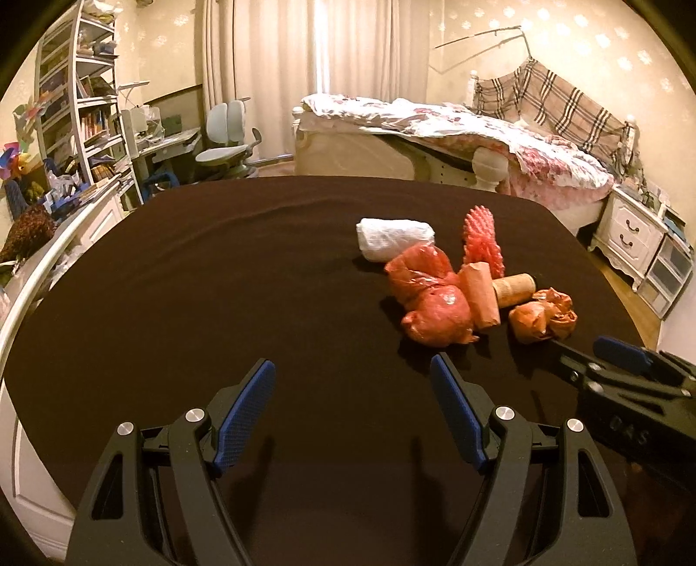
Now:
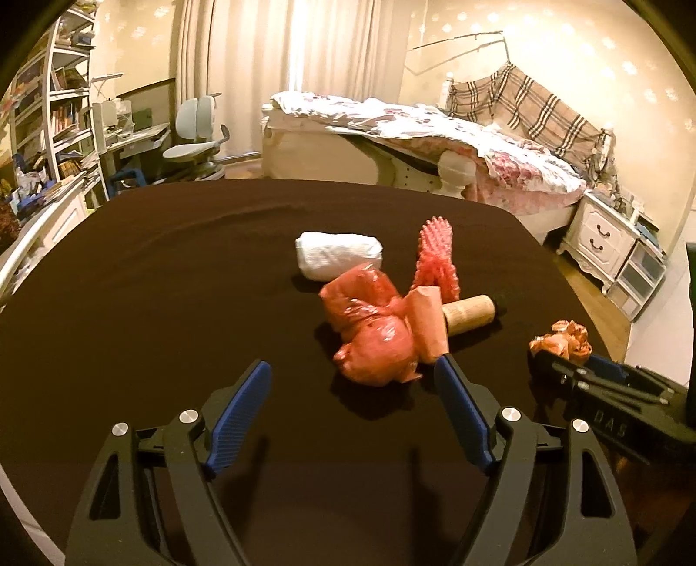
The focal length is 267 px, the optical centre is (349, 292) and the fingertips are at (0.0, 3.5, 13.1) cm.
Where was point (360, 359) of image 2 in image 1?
[426, 321]
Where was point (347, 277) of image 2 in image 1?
[410, 253]
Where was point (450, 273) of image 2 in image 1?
[496, 252]
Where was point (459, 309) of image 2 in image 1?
[505, 284]
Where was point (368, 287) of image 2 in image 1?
[429, 261]
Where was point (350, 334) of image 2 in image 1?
[414, 303]
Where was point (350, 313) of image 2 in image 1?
[414, 283]
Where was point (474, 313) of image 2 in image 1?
[518, 288]
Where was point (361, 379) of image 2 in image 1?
[427, 340]
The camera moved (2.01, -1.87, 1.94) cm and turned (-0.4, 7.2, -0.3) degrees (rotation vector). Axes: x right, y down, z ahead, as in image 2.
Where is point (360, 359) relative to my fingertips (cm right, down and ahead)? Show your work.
In image 1: (426, 321)
Lens distortion: small
With the camera's turn undone = (426, 321) rotated by (0.4, -7.2, 0.3) degrees = (391, 319)
Shift in y = 319 - 359 = -40 px
Pixels from centre = 319 - 292 = 27 px
Depth = (focal length × move down - pixels from centre × move ahead) / shift = (267 × (-1.87) - 27 × 1.94) / (-40) = (-499.29 - 52.38) / (-40) = -551.67 / (-40) = 13.8 cm
Right of the camera = (x - centre x) × depth / focal length = (360 - 349) × 13.8 / 267 = 0.6 cm
Down from the camera = (y - centre y) × depth / focal length = (359 - 292) × 13.8 / 267 = 3.5 cm
From the fingertips = (right, down, depth) - fingertips = (0.6, 3.5, 13.8) - (0.0, 3.5, 13.1) = (0.6, 0.0, 0.7) cm
Between the fingers? maybe
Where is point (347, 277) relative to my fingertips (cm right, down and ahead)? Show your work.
In image 1: (410, 253)
Lens distortion: small
With the camera's turn undone = (410, 253) rotated by (0.4, -7.2, 0.3) degrees = (376, 252)
Shift in x = 376 - 347 = 29 px
Pixels from centre = 376 - 349 = 27 px
Depth = (focal length × move right - pixels from centre × move ahead) / shift = (267 × 2.01 - 27 × 1.94) / 29 = (536.67 - 52.38) / 29 = 484.29 / 29 = 16.7 cm
Right of the camera = (x - centre x) × depth / focal length = (347 - 349) × 16.7 / 267 = -0.1 cm
Down from the camera = (y - centre y) × depth / focal length = (277 - 292) × 16.7 / 267 = -0.9 cm
From the fingertips = (right, down, depth) - fingertips = (-0.1, -0.9, 16.7) - (0.0, 3.5, 13.1) = (-0.1, -4.4, 3.6) cm
Between the fingers? no
